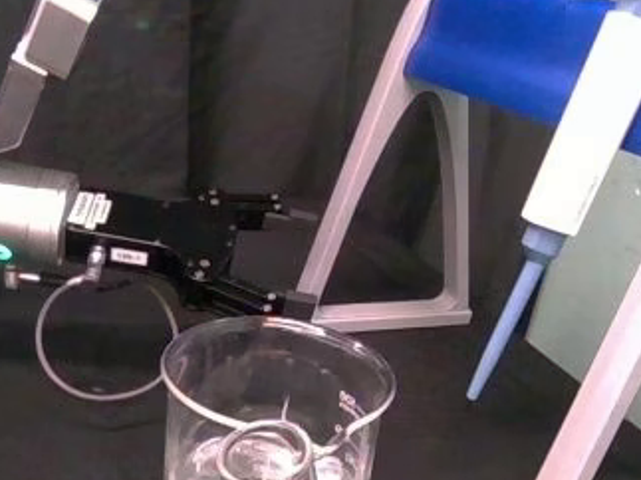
| pixel 366,328 distance from lens | 0.643m |
| viewer distance to pixel 155,264 | 0.451m |
| distance camera to pixel 124,294 | 0.636m |
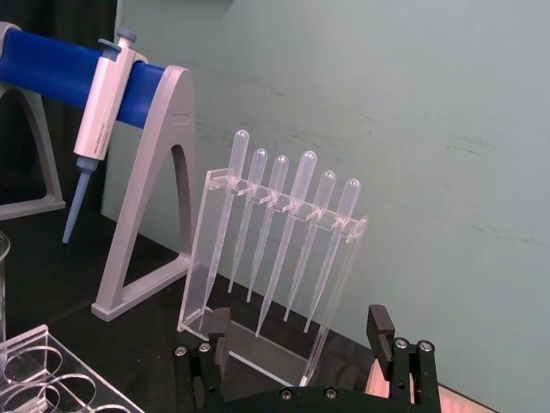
| pixel 446,333 distance from lens | 0.671m |
| viewer distance to pixel 323,137 | 0.691m |
| distance camera to pixel 520,161 | 0.554m |
